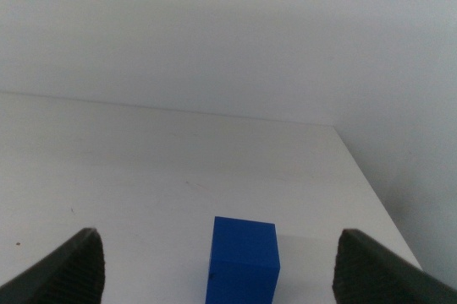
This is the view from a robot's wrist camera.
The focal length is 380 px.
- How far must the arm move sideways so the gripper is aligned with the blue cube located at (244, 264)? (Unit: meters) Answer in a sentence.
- For the fingers to line up with the blue cube located at (244, 264), the hand should shift 0.024 m to the right.
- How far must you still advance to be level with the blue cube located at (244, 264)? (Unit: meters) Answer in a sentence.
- The blue cube located at (244, 264) lies ahead of the gripper tips, along the gripper axis, by 0.120 m.
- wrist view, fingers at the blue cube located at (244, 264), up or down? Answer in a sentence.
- The gripper, to aim squarely at the blue cube located at (244, 264), must move in the image down.
